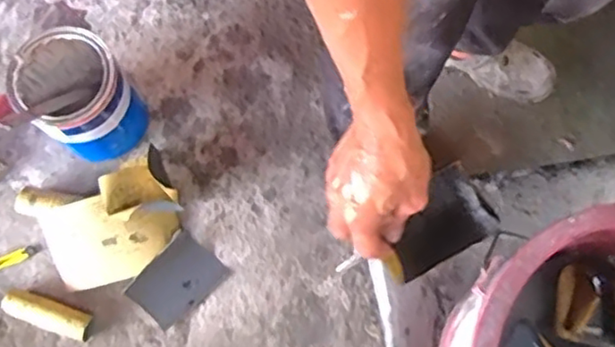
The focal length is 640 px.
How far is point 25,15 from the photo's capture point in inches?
51.56

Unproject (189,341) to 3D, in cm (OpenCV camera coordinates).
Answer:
(-20.9, 29.6, 114.2)

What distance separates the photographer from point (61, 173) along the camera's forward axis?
3.974 ft

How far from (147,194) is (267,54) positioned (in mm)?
362

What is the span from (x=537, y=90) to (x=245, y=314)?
0.682 meters

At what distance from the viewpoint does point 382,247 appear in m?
0.549

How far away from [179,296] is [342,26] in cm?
84.6

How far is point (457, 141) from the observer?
1.222m

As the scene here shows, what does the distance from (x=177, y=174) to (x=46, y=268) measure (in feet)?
0.930

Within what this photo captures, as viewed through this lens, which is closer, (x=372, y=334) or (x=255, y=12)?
(x=372, y=334)

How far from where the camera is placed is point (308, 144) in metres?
1.191

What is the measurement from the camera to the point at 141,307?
1.161 m

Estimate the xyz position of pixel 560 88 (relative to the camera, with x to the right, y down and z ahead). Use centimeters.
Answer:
(49.5, -16.7, 123.3)

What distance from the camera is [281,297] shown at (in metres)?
1.149

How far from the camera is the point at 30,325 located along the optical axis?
3.704 ft

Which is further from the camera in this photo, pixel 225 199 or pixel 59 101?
pixel 225 199

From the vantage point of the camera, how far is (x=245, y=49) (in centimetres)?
125.9

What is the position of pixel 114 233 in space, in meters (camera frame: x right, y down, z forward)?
(-0.341, 0.107, 1.142)

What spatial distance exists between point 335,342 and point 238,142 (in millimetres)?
409

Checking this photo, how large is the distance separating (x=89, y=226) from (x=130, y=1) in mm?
483
